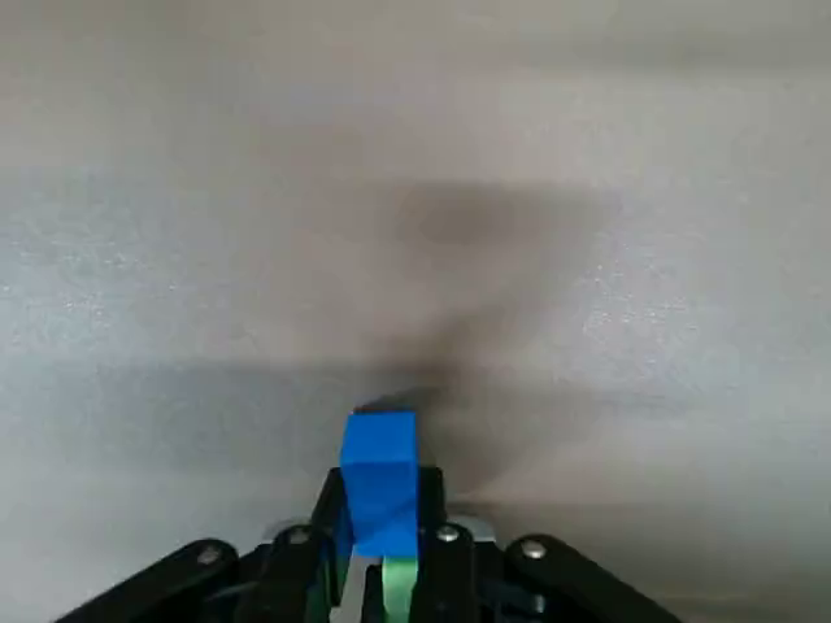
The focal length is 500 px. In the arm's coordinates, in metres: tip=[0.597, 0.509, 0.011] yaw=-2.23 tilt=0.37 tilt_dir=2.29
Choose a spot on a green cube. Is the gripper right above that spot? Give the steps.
Green cube: pixel (396, 584)
Where the gripper would land: (389, 489)
Gap right in the image ≈ 0.004 m
Gap up in the image ≈ -0.010 m
Image right, in the arm's axes = (cos(yaw), sin(yaw)) = (cos(-2.23), sin(-2.23)) = (-0.612, -0.790)
Image up, in the arm's axes = (-sin(yaw), cos(yaw)) = (0.790, -0.612)
Move = gap right × image right + gap up × image up = 0.004 × (-0.612, -0.790) + (-0.010) × (0.790, -0.612) = (-0.010, 0.003) m
Target = tip + move = (0.597, 0.509) + (-0.010, 0.003) = (0.587, 0.512) m
Length of the move = √((-0.010)² + 0.003²) = 0.010 m
Lined up (within 0.02 m)? 0.010 < 0.02, so yes
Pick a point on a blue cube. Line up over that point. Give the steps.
Blue cube: pixel (381, 474)
Where the gripper would land: (389, 489)
Gap right in the image ≈ 0.001 m
Gap up in the image ≈ 0.028 m
Image right, in the arm's axes = (cos(yaw), sin(yaw)) = (cos(-2.23), sin(-2.23)) = (-0.612, -0.790)
Image up, in the arm's axes = (-sin(yaw), cos(yaw)) = (0.790, -0.612)
Move = gap right × image right + gap up × image up = 0.001 × (-0.612, -0.790) + 0.028 × (0.790, -0.612) = (0.022, -0.018) m
Target = tip + move = (0.597, 0.509) + (0.022, -0.018) = (0.619, 0.491) m
Length of the move = √(0.022² + (-0.018)²) = 0.028 m
Lined up to begin with (within 0.02 m)? 0.028 ≥ 0.02, so no
